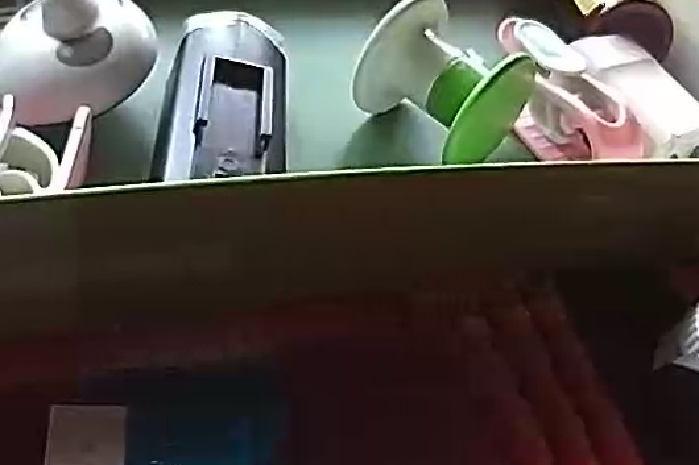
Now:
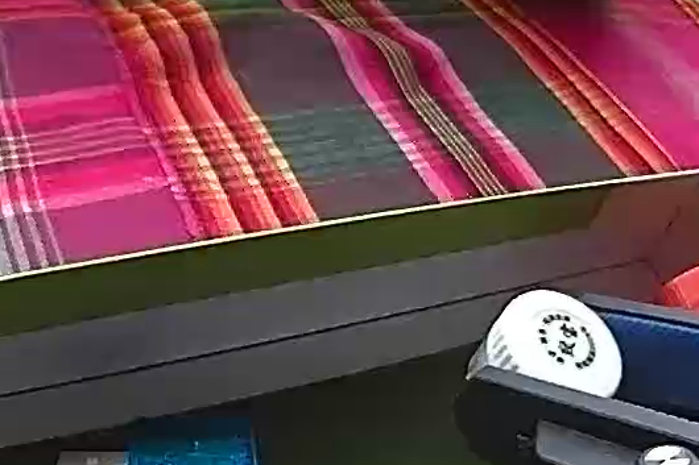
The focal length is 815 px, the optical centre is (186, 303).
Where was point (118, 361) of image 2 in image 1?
out of view
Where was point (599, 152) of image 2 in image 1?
out of view
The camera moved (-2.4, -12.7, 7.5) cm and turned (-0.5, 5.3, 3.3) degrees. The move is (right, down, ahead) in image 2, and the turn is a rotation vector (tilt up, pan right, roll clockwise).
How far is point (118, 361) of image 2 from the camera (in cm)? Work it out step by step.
In image 1: out of view, so can't triangulate
Depth ≈ 15.5 cm
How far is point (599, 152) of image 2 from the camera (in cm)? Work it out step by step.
In image 1: out of view, so can't triangulate
Depth ≈ 23.6 cm
